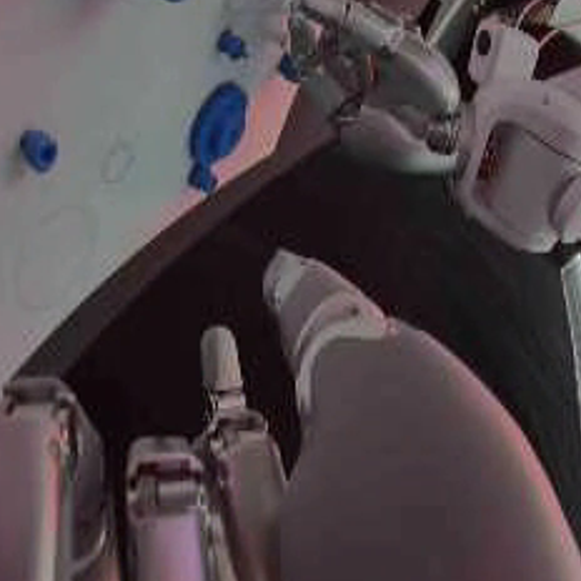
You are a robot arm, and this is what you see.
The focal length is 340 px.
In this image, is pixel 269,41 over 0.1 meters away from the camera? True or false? true
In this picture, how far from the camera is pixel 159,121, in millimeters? 217 millimeters, roughly.
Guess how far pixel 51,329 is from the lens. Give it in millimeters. I'd say 212 millimeters.
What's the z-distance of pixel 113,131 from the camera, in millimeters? Estimated at 183 millimeters.
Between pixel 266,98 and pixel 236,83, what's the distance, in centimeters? 7.2 centimeters
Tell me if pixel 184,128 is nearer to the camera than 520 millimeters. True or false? true
